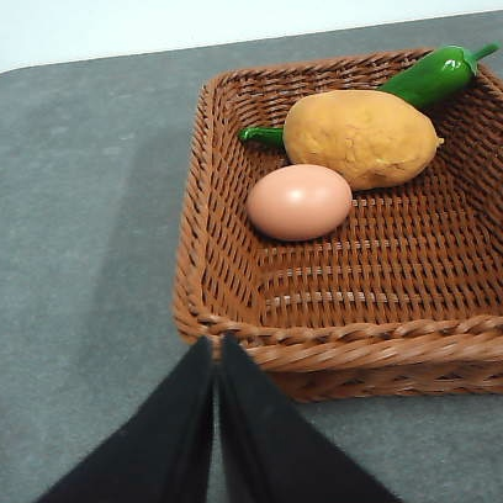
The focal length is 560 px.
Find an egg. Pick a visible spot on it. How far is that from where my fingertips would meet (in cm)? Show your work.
Where the fingertips would meet: at (220, 352), depth ≈ 12.3 cm
Egg: at (298, 202), depth ≈ 30.5 cm
Ahead = object depth − fingertip depth = 30.5 − 12.3 = 18.2 cm
Right of the fingertips ≈ 4.4 cm
Down from the fingertips ≈ -3.8 cm
Straight-line distance = √(ahead² + right² + down²) = √(18.2² + 4.4² + (-3.8)²) = 19.1 cm
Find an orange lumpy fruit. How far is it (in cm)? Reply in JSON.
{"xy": [360, 138], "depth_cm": 32.6}
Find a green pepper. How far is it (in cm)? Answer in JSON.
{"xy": [434, 78], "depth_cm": 36.7}
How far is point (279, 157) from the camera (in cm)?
41.3
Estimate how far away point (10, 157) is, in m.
0.49
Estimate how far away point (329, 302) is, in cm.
28.3
